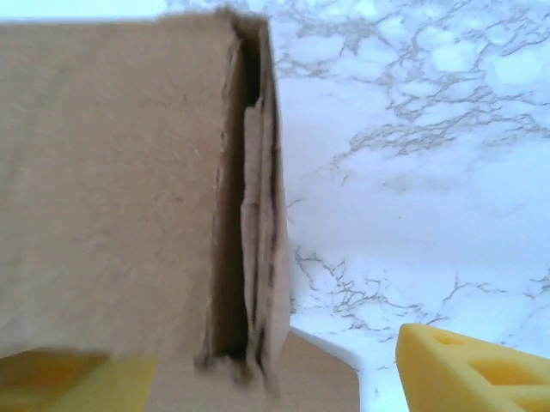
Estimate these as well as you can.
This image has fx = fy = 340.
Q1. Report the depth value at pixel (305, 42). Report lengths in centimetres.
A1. 24.0

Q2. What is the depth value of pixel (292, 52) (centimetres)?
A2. 23.8

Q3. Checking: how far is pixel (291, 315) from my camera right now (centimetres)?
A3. 19.4

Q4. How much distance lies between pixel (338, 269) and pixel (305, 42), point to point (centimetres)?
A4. 16.0

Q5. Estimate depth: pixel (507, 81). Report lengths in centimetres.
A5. 22.4

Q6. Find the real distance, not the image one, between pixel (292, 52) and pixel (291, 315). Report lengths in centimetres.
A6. 17.8

